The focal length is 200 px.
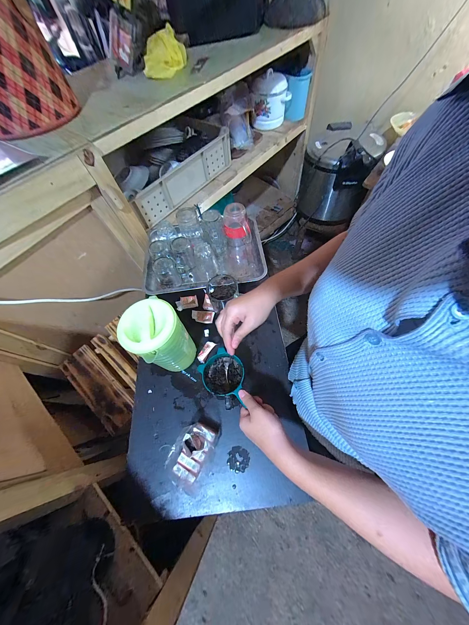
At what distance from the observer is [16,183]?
473 millimetres

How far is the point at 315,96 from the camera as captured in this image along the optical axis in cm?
106.6

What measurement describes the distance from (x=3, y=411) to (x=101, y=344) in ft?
0.919

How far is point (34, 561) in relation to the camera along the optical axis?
0.902 ft

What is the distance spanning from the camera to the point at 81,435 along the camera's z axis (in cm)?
62.7

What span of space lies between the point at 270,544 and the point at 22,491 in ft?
3.427

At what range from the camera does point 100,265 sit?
738mm

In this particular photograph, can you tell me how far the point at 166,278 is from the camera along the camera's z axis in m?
0.643

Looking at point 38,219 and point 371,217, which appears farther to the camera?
point 38,219

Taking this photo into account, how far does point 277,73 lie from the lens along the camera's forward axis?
38.74 inches

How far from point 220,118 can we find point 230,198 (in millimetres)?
573

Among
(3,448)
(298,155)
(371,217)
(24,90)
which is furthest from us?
(298,155)

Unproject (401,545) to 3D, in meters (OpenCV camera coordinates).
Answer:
(0.173, 0.241, 0.212)

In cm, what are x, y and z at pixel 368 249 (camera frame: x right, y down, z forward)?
(14.7, -7.0, 22.5)

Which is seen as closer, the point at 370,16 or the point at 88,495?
the point at 88,495

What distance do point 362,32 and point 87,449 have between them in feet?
6.458

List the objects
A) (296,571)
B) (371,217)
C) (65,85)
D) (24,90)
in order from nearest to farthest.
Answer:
(371,217) → (24,90) → (65,85) → (296,571)

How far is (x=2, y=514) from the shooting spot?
305 millimetres

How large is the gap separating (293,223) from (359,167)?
77.2 cm

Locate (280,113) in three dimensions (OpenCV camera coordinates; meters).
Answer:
(0.240, -1.037, 1.068)

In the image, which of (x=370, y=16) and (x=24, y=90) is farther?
(x=370, y=16)

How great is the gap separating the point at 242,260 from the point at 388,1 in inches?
50.91

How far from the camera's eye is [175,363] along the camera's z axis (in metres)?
0.496
